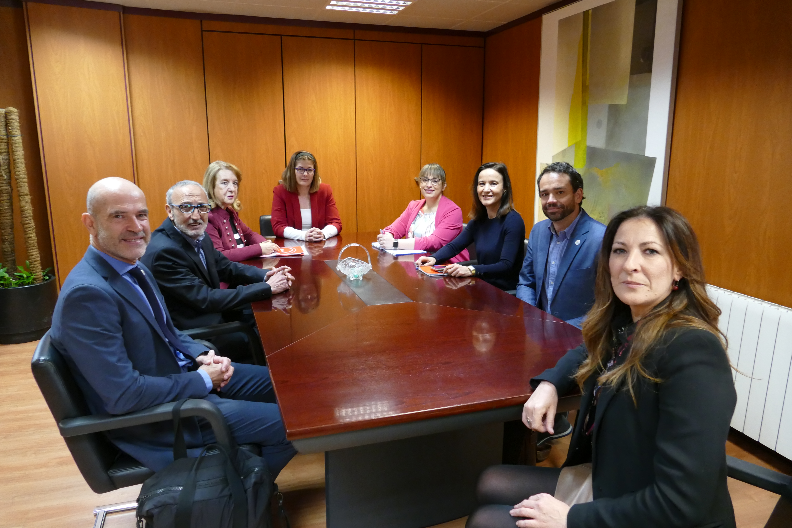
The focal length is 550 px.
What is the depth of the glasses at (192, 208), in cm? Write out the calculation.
Endpoints: (169, 205), (211, 205)
Actual span ≈ 17.1 cm
Span in pixels = 211 - 169 = 42 px
Depth = focal length * actual span / span in pixels = 550 * 17.1 / 42 = 223.9 cm
